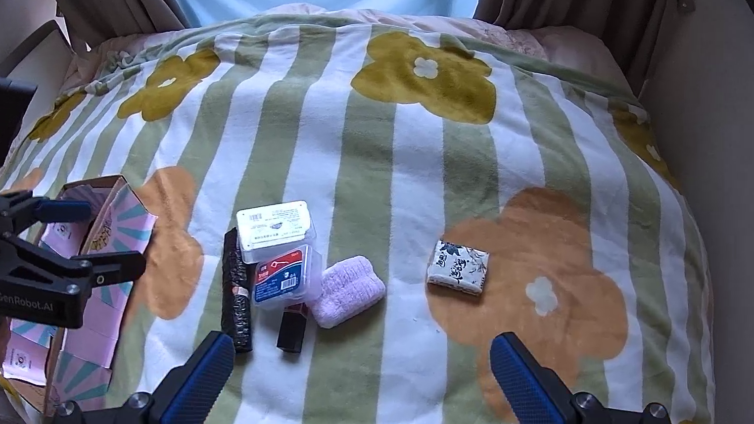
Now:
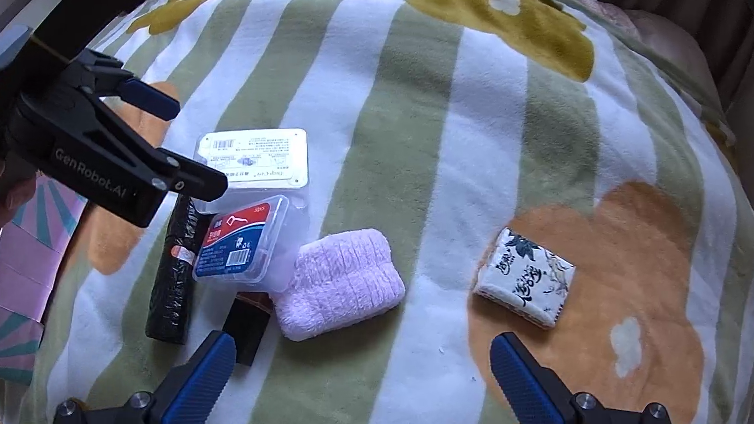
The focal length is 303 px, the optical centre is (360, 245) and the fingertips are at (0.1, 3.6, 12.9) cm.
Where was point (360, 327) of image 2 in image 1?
[363, 313]
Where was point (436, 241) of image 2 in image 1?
[398, 256]
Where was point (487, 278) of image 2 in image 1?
[432, 271]
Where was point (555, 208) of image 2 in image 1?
[472, 220]
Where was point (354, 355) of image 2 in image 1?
[364, 330]
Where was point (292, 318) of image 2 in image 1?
[325, 313]
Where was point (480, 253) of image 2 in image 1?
[427, 258]
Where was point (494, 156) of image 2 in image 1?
[426, 196]
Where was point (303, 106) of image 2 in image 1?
[297, 182]
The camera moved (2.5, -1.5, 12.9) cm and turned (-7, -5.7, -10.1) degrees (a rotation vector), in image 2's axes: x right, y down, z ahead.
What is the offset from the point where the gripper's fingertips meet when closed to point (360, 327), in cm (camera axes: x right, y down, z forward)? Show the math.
Match in image 1: (363, 313)
Lens distortion: small
Without the rotation = (363, 313) rotated by (7, 5.7, 10.1) degrees = (384, 277)
Shift in y = 277 − 327 = -50 px
Pixels from centre = 277 − 245 = 32 px
Depth = (focal length × move down − pixels from centre × move ahead) / shift = (303 × (-1.5) − 32 × 12.9) / (-50) = (-454.5 − 412.8) / (-50) = -867.3 / (-50) = 17.3 cm
Right of the camera = (x − centre x) × depth / focal length = (360 − 360) × 17.3 / 303 = 0.0 cm
Down from the camera = (y − centre y) × depth / focal length = (327 − 245) × 17.3 / 303 = 4.7 cm
From the fingertips = (right, down, depth) − fingertips = (0.0, 4.7, 17.3) − (0.1, 3.6, 12.9) = (-0.1, 1.1, 4.4) cm
Would closing now pinch that exact spot? no
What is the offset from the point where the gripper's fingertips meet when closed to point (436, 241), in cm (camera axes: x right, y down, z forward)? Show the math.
Match in image 1: (398, 256)
Lens distortion: too large to triangulate
Depth ≈ 19.7 cm
Right of the camera = (x − centre x) × depth / focal length = (436 − 360) × 19.7 / 303 = 4.9 cm
Down from the camera = (y − centre y) × depth / focal length = (241 − 245) × 19.7 / 303 = -0.3 cm
From the fingertips = (right, down, depth) − fingertips = (4.9, -0.3, 19.7) − (0.1, 3.6, 12.9) = (4.8, -3.9, 6.8) cm
Would closing now pinch that exact spot? no
